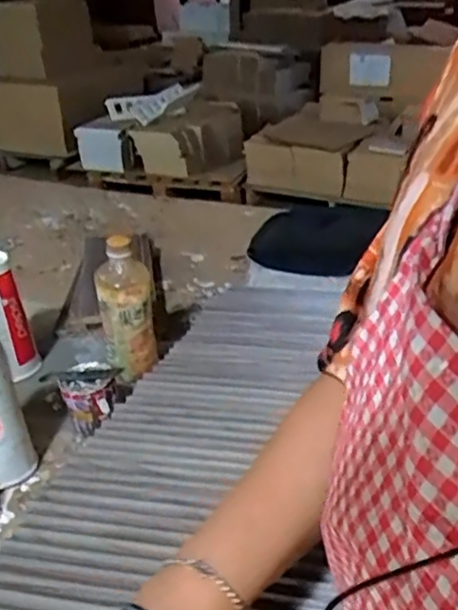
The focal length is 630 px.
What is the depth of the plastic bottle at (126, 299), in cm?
84.0
